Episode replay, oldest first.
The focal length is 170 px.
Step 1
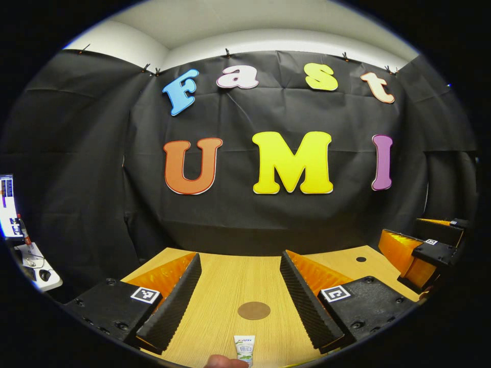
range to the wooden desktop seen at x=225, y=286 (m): 0.416
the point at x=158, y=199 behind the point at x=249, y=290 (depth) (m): 0.288
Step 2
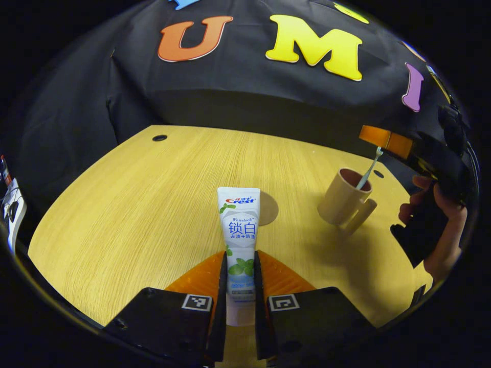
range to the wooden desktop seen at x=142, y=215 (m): 0.225
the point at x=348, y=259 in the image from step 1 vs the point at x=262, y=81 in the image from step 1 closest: point at x=348, y=259 in the image from step 1
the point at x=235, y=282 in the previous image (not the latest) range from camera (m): 0.446
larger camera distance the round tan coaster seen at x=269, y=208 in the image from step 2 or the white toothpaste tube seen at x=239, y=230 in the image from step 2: round tan coaster
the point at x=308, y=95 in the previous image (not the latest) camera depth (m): 0.645
